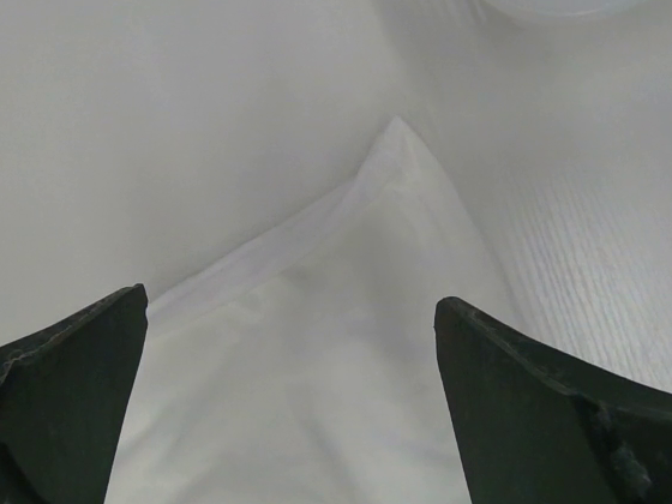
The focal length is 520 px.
Question: If I'm looking through this camera, how far away is point (233,370)?
(A) 0.717 meters
(B) 0.298 meters
(C) 0.462 meters
Answer: B

Question: Tell me the distance between point (233,370) and point (365,399).
(A) 0.078 meters
(B) 0.167 meters
Answer: A

Question: point (232,444) or point (24,493) nearer to camera
(A) point (232,444)
(B) point (24,493)
Answer: B

Question: What's the length of the vector from point (235,335) to point (24,493)?
(A) 0.148 meters
(B) 0.217 meters
Answer: B

Question: depth from camera for point (419,130)
(A) 0.469 meters
(B) 1.290 meters
(C) 0.778 meters
(D) 0.283 meters
Answer: D

Question: Find the real distance, not the image one, between point (419,130) and point (232,444).
(A) 0.126 meters
(B) 0.206 meters
Answer: B

Question: Checking: how far is point (120,54) from my camera right now?
(A) 0.589 meters
(B) 0.319 meters
Answer: B

